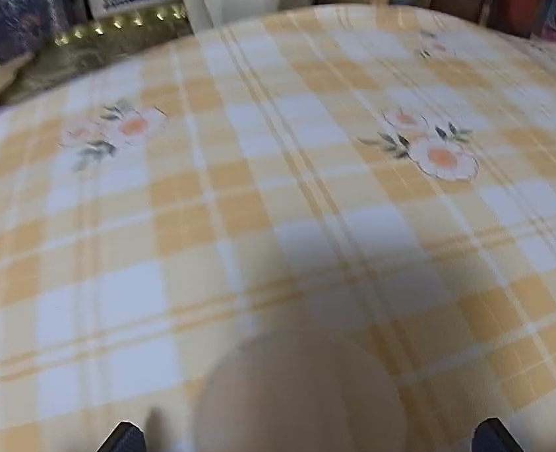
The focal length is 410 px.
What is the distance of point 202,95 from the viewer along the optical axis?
24.7cm

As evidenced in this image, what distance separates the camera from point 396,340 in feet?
0.437

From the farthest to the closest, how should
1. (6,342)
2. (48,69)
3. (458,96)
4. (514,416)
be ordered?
(48,69) > (458,96) > (6,342) > (514,416)

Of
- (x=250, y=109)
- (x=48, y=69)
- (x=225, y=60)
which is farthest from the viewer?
(x=48, y=69)

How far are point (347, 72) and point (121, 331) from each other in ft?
0.729

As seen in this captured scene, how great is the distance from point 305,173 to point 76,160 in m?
0.127

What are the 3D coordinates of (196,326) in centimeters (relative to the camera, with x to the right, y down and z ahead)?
(-2.9, 3.5, 13.8)

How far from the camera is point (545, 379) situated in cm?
12.0

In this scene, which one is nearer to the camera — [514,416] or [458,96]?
[514,416]

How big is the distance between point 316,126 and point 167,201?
0.092 meters

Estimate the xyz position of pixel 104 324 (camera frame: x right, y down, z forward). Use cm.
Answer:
(-6.5, 3.4, 13.8)

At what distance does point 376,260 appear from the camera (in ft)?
0.514

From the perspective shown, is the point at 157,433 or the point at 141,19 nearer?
the point at 157,433

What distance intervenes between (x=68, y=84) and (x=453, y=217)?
28.7cm

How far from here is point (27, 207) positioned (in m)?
0.185

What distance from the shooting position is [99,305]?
0.144 metres

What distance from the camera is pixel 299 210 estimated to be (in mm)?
175

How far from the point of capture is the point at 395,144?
0.211 m

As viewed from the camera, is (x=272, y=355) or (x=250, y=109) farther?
(x=250, y=109)

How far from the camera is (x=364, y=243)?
16.3 cm

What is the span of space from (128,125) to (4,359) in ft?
0.488

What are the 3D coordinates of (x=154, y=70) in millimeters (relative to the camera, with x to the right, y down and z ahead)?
(-91, -118, 278)

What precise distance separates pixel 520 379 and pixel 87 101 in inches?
11.64
